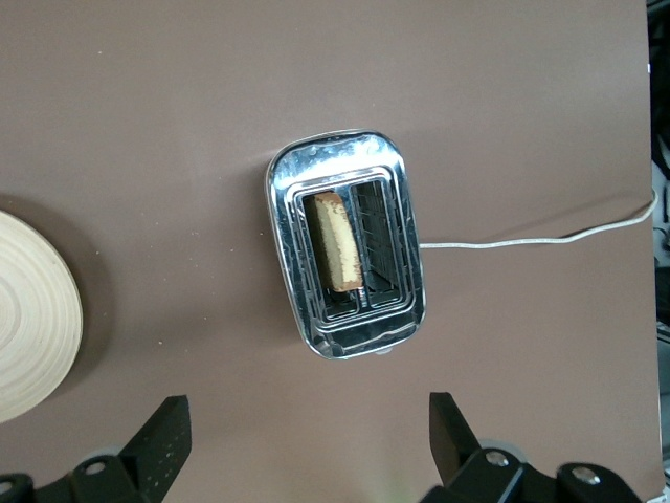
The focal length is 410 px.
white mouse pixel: no white mouse in this image
toaster (x, y): (x=349, y=246)
